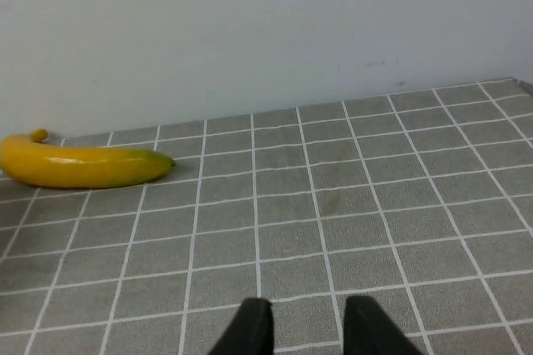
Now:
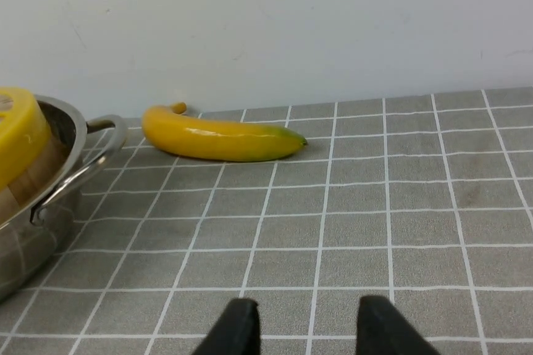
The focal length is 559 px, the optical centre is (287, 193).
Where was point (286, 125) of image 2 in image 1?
[155, 146]
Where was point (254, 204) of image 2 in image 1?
[122, 231]
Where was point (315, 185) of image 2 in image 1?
[185, 206]
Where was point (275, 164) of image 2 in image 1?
[144, 187]
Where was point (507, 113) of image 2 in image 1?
[364, 123]
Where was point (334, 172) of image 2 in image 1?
[203, 191]
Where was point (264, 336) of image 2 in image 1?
out of view
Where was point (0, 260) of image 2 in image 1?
out of view
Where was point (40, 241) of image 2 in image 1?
out of view
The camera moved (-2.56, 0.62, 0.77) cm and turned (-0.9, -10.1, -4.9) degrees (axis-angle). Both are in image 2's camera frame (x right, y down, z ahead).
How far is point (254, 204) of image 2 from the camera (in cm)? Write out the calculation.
In image 1: (122, 231)
Lens distortion: small
Corrected for the turn = (122, 231) rotated by (0.9, 10.1, 4.9) degrees = (223, 211)
Parallax in x = 223 - 254 = -31 px
Pixels from centre = 223 - 287 = -64 px
Depth = (focal length · move right - pixels from centre · move ahead) / parallax = (559 · (-2.56) - (-64) · 0.77) / (-31) = (-1431.04 - (-49.28)) / (-31) = -1381.76 / (-31) = 44.6 cm
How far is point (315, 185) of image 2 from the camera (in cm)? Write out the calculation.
In image 1: (185, 206)
Lens distortion: small
Corrected for the turn = (185, 206) rotated by (0.9, 10.1, 4.9) degrees = (284, 193)
Parallax in x = 284 - 315 = -31 px
Pixels from centre = 284 - 287 = -3 px
Depth = (focal length · move right - pixels from centre · move ahead) / parallax = (559 · (-2.56) - (-3) · 0.77) / (-31) = (-1431.04 - (-2.31)) / (-31) = -1428.73 / (-31) = 46.1 cm
